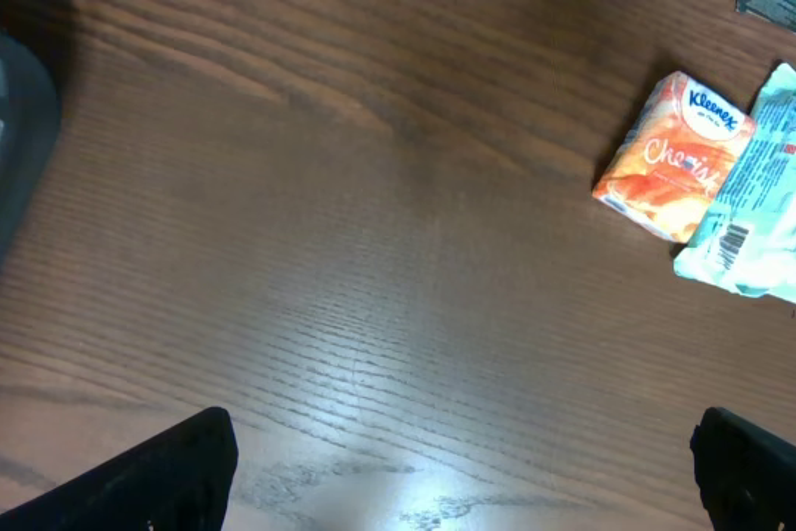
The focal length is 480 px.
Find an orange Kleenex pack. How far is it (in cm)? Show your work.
Pixel: (681, 149)
Endpoints: (637, 221), (715, 93)
Apparent size = sqrt((715 - 637)^2 + (221 - 93)^2) = 150 px
Physical size ≈ 7.5 cm
Distance = focal length * physical size / apparent size = 480 * 7.5 / 150 = 24.0 cm
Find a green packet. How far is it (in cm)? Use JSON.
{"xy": [759, 252], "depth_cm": 24.8}
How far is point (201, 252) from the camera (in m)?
0.26
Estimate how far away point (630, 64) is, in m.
0.27
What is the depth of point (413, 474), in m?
0.28
